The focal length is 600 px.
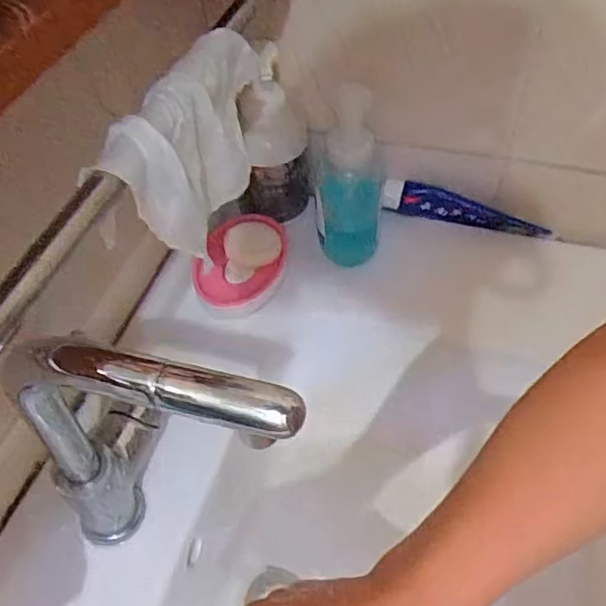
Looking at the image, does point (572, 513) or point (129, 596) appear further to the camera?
point (129, 596)

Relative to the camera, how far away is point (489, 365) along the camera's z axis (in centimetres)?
59.1

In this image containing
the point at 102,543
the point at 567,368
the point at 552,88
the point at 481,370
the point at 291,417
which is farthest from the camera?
the point at 481,370

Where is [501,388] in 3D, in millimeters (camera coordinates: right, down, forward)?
(196, 84, 594)

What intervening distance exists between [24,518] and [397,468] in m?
0.346

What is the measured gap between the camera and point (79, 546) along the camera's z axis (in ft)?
1.530

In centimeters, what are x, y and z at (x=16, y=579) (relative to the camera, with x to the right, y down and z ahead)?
(-21.1, 20.4, 44.2)

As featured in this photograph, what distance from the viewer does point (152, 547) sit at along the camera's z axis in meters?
0.493

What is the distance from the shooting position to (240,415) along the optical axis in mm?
267

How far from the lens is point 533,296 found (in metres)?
0.602

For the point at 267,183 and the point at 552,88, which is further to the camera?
the point at 267,183

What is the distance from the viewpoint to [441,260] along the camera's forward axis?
635 mm

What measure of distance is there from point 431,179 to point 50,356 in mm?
461

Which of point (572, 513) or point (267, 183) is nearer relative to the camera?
point (572, 513)

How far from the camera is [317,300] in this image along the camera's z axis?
23.93 inches

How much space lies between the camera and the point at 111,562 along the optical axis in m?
0.475

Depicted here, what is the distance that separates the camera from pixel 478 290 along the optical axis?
2.004 ft

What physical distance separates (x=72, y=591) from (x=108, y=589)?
2.6 centimetres

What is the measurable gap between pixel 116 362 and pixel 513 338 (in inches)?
16.74

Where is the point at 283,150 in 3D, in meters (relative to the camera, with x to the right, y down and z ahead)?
(-0.019, -0.147, 0.581)

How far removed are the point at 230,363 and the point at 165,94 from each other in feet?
0.982

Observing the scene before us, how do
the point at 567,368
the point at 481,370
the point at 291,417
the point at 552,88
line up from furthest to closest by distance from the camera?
the point at 481,370 → the point at 552,88 → the point at 567,368 → the point at 291,417

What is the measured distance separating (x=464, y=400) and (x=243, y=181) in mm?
320
